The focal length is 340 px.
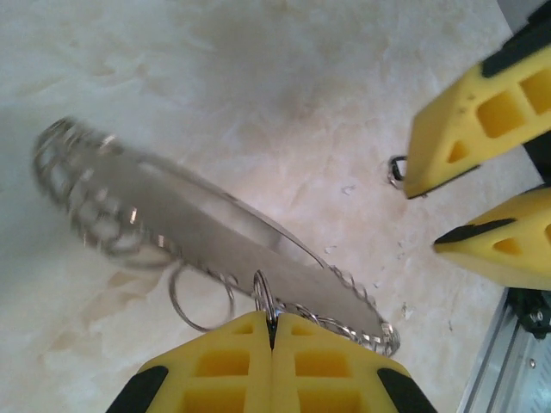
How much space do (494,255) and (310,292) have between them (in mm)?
145

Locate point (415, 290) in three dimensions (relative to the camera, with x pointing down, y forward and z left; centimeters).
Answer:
(7.0, 29.2, -12.6)

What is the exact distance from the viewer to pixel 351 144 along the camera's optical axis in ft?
0.92

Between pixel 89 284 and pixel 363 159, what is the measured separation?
0.22 m

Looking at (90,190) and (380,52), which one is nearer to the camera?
(90,190)

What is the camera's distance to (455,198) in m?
0.34

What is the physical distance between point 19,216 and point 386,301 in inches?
9.93

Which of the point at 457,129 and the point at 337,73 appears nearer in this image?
the point at 457,129

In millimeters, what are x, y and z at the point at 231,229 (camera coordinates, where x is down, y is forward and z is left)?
(12, 211, 24)

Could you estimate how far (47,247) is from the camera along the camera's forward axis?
0.16 meters

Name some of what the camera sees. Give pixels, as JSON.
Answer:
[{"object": "keyring", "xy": [214, 231]}]

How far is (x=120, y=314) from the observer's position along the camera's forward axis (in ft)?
0.57

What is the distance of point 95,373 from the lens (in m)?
0.16

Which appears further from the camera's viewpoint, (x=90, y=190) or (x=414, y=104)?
(x=414, y=104)

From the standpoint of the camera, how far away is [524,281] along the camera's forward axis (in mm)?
98

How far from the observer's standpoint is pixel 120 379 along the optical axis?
0.555ft

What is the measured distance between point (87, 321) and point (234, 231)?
0.09 m

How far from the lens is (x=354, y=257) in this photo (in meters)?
0.26
